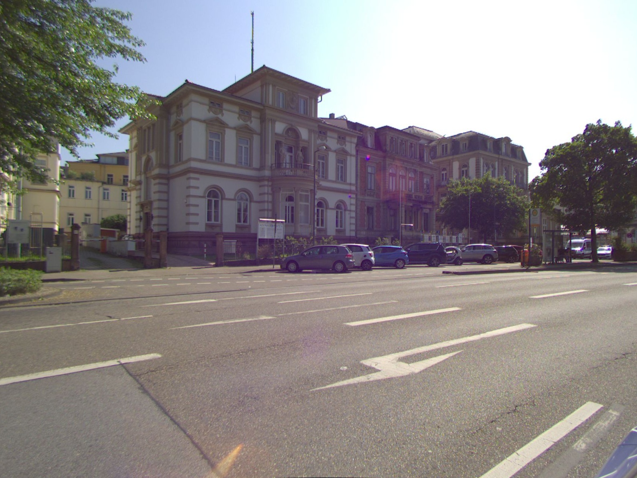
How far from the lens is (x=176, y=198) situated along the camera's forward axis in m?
30.2

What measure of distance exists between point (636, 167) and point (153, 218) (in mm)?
34696

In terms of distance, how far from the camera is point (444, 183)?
64.9 meters

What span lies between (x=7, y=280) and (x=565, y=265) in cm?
2721

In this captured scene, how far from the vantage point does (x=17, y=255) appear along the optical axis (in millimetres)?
18254

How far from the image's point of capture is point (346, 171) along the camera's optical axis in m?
38.7

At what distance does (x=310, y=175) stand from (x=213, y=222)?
8380mm

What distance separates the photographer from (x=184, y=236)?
28.4 m

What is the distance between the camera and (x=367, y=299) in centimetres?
983

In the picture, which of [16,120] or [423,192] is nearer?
[16,120]

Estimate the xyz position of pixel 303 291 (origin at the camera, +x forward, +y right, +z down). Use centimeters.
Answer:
(1198, -45, 152)

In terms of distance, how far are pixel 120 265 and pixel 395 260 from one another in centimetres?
1603

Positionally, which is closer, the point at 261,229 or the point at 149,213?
the point at 261,229

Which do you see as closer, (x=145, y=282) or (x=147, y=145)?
(x=145, y=282)

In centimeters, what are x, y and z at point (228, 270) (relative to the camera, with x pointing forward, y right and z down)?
(2188, -492, 165)

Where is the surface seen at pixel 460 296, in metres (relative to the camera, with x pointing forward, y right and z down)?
(10.22, 3.70, 1.43)

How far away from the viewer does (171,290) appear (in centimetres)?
1213

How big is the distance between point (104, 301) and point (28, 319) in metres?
2.55

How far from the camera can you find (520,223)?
152ft

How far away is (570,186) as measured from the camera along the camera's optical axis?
28740 mm

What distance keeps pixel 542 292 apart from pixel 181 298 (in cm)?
980

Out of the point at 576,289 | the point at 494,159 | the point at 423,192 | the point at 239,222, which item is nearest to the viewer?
the point at 576,289

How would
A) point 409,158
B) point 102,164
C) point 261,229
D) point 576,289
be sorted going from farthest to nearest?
1. point 102,164
2. point 409,158
3. point 261,229
4. point 576,289
